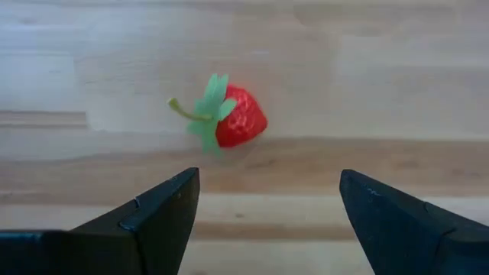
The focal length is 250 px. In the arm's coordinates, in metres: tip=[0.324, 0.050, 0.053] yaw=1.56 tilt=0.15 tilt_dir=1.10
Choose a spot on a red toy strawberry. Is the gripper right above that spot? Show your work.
Red toy strawberry: pixel (238, 121)
Going straight down, the gripper lands at: (253, 142)
Error right in the image ≈ -0.011 m
Error up in the image ≈ 0.024 m
Image right, in the arm's axes = (cos(yaw), sin(yaw)) = (cos(1.56), sin(1.56)) = (0.011, 1.000)
Image up, in the arm's axes = (-sin(yaw), cos(yaw)) = (-1.000, 0.011)
Move = error right × image right + error up × image up = -0.011 × (0.011, 1.000) + 0.024 × (-1.000, 0.011) = (-0.024, -0.011) m
New position = tip + move = (0.324, 0.050) + (-0.024, -0.011) = (0.300, 0.039) m
Distance to move = √((-0.024)² + (-0.011)²) = 0.026 m
Lined up (within 0.02 m)? 0.026 ≥ 0.02, so no
